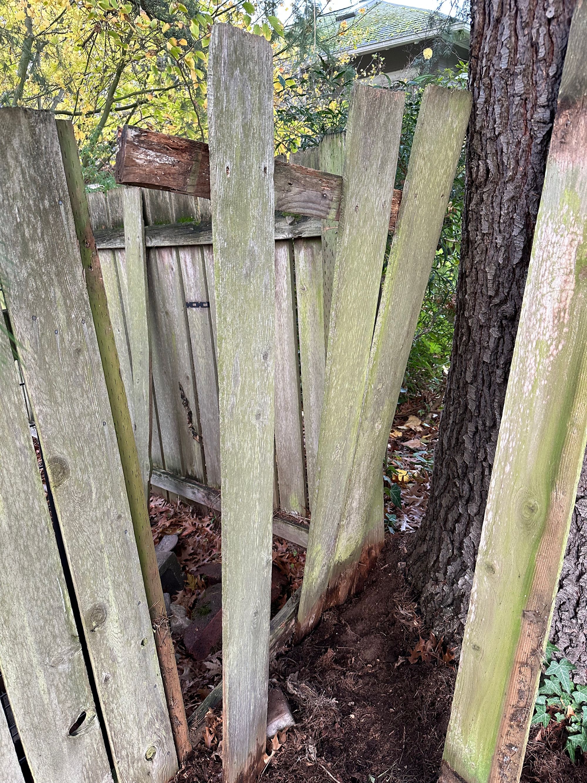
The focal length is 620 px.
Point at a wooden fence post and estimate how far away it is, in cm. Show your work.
Pixel: (124, 439)
Endpoints: (59, 120), (185, 754)
Span in pixels = √((185 - 59)² + (754 - 120)²) = 646 px
Real span ≈ 139.9 cm
Depth = focal length · real span / span in pixels = 620 · 139.9 / 646 = 134.3 cm
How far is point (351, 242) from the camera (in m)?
1.60
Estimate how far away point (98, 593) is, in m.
1.31
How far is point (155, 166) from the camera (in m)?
1.20
